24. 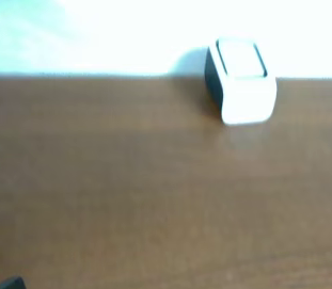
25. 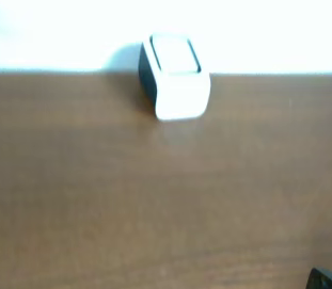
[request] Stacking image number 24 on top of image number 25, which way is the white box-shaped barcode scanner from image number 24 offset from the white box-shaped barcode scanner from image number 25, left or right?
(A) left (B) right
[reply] (B)
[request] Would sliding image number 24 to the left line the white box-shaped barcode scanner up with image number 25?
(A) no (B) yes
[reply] (B)
